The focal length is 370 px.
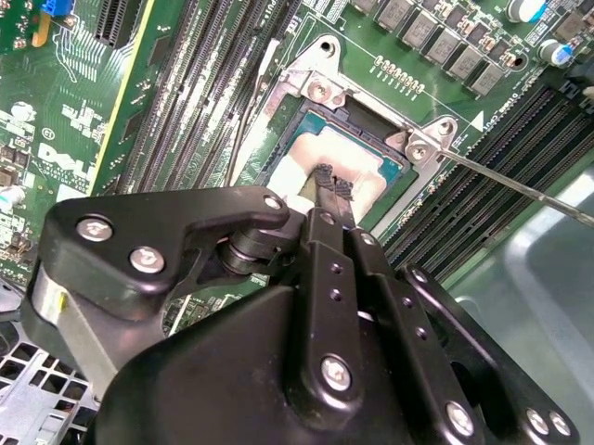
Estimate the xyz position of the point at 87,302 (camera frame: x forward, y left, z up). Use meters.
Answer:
(0.067, 0.038, -0.015)

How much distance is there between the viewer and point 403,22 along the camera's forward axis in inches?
4.78

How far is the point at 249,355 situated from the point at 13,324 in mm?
236

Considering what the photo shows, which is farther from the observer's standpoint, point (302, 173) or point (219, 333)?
point (302, 173)

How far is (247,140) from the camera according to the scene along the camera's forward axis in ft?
0.491

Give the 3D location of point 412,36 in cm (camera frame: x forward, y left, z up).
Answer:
(12.3, -3.9, 6.2)

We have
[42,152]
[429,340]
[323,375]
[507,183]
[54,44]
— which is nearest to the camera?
[323,375]

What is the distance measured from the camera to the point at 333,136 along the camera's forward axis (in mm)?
142

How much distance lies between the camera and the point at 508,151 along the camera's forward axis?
0.489 feet

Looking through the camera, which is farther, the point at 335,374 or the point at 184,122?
the point at 184,122

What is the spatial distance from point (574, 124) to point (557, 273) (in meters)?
0.059

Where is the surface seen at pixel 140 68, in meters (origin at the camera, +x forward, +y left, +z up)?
(0.113, 0.048, 0.047)

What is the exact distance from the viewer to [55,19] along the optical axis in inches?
5.10

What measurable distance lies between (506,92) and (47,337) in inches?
6.38

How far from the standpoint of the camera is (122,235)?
71 mm

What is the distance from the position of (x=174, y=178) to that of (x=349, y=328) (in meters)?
0.114

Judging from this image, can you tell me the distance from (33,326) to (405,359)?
78mm

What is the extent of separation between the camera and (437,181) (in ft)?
0.518

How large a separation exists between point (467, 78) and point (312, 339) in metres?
0.115

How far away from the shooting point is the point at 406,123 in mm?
139

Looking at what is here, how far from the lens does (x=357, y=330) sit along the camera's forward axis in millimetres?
74

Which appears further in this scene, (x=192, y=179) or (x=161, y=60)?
(x=192, y=179)

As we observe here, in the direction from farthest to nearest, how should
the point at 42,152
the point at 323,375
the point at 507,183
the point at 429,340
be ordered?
the point at 42,152
the point at 507,183
the point at 429,340
the point at 323,375
